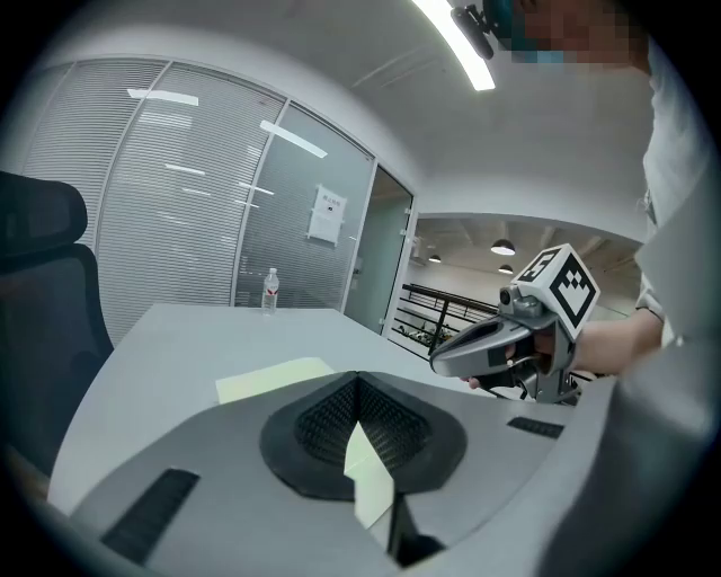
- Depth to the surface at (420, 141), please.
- 2.02 m, roughly.
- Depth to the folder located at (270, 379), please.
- 0.29 m, roughly.
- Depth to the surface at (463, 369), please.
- 0.14 m, roughly.
